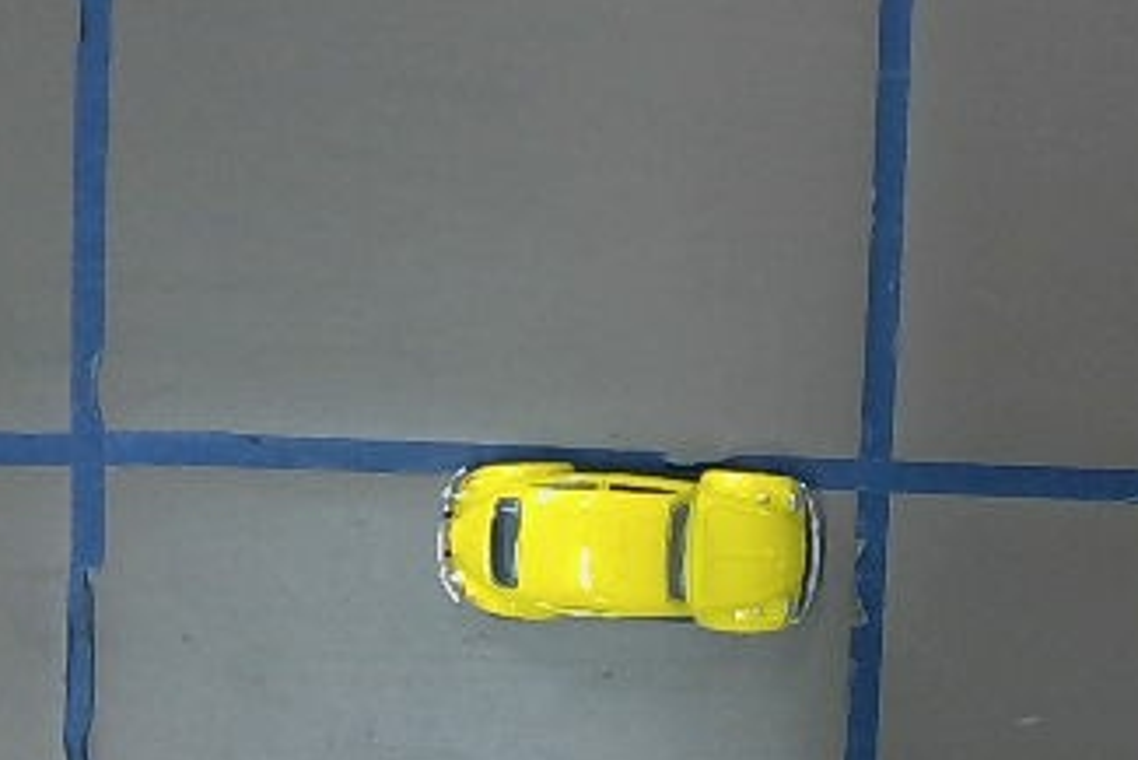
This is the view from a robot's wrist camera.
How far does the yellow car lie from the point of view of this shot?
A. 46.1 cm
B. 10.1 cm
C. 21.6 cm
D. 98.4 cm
A

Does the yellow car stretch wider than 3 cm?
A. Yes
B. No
A

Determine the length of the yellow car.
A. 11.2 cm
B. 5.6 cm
A

